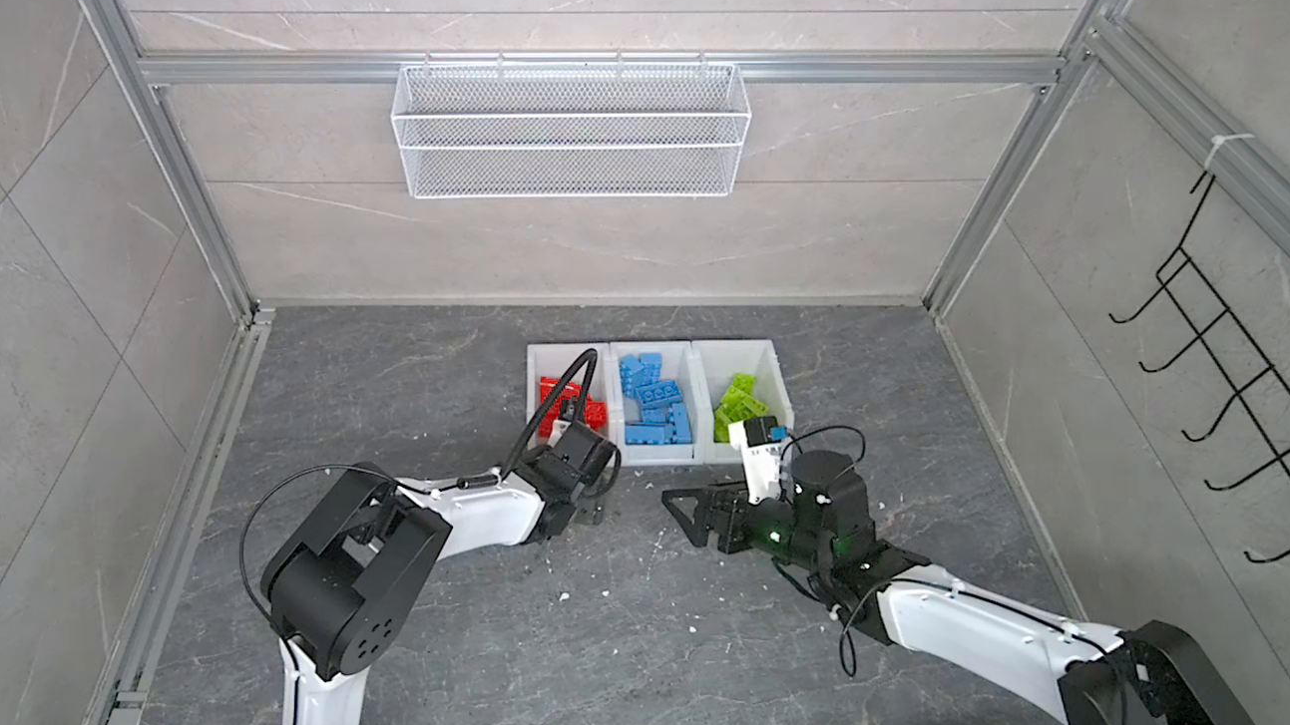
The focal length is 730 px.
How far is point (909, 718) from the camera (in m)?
0.821
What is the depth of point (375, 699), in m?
0.833
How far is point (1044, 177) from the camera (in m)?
1.020
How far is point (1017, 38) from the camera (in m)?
0.926
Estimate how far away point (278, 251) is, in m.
1.181
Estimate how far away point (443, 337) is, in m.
1.189
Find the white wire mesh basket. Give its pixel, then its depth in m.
(619, 113), 0.939 m
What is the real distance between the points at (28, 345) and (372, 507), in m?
0.474
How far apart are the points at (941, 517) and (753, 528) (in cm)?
38.0
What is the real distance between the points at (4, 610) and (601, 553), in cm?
65.5
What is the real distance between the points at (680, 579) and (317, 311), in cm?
73.3
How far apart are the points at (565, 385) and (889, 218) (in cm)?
69.1
